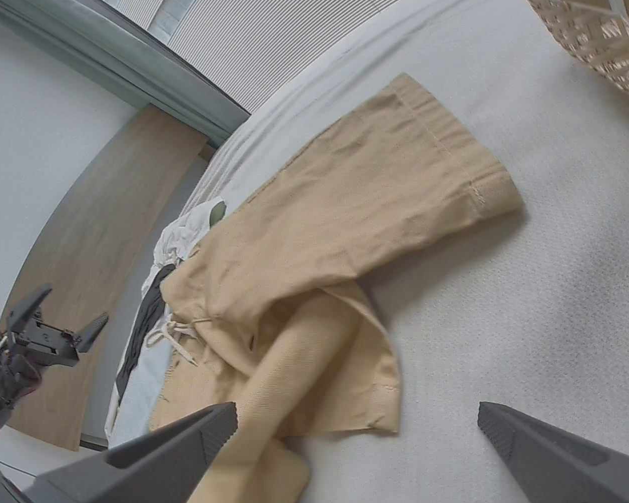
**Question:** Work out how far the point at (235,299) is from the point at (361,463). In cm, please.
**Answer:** About 11.4 cm.

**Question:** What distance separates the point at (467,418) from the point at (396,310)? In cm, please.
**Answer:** About 6.4 cm.

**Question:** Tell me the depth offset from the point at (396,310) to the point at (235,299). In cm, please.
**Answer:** About 2.5 cm.

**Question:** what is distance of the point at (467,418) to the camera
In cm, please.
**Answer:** About 7.7 cm.

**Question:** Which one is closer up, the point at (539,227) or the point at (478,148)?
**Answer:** The point at (539,227).

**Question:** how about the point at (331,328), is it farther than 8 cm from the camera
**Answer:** Yes.

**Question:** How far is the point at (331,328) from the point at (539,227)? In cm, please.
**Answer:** About 11.1 cm.

